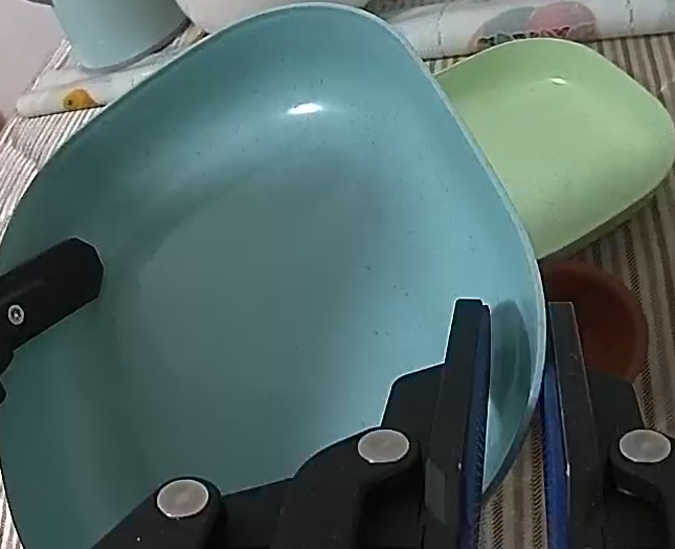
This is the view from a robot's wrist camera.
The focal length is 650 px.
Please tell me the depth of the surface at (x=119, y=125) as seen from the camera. 184 millimeters
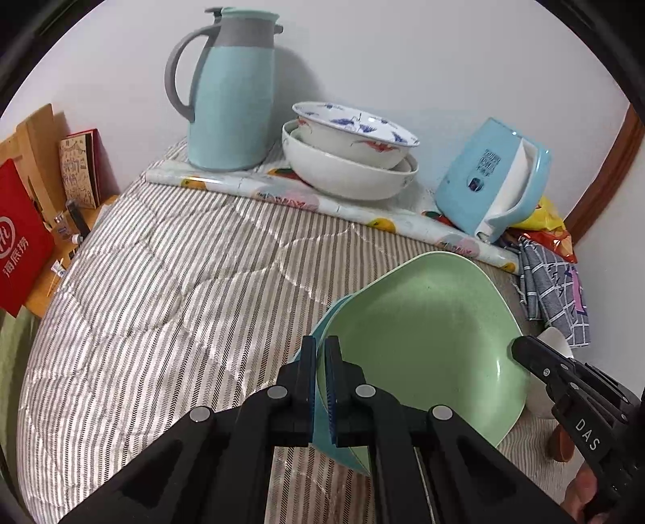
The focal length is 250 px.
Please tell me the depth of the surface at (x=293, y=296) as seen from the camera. 229 millimeters
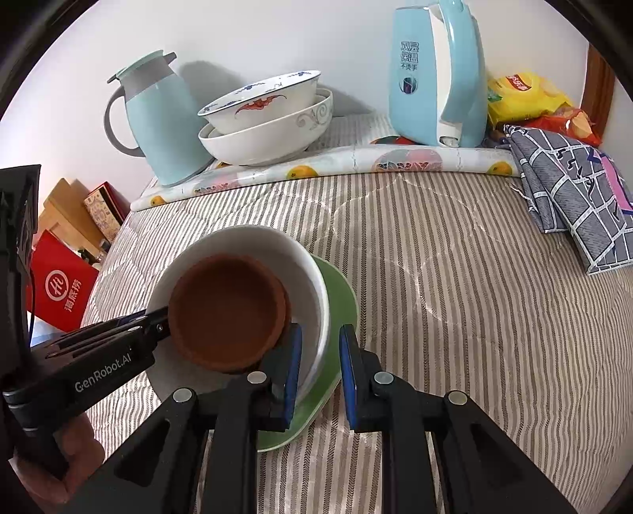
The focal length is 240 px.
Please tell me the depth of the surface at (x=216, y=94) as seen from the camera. 333 millimeters
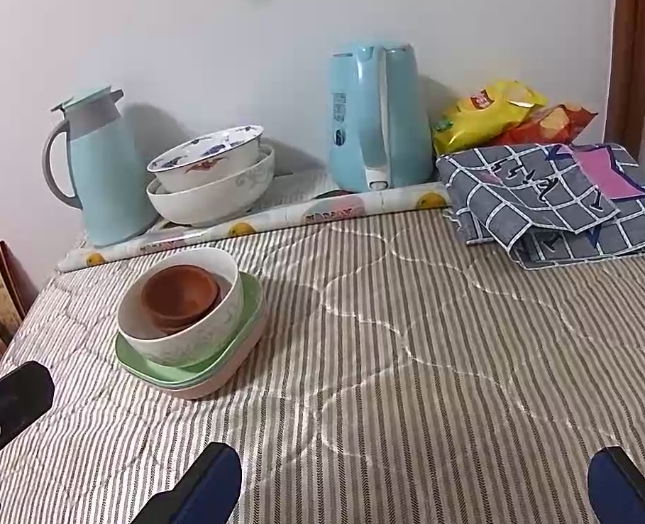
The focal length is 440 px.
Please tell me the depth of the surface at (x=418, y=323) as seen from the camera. 389 millimeters
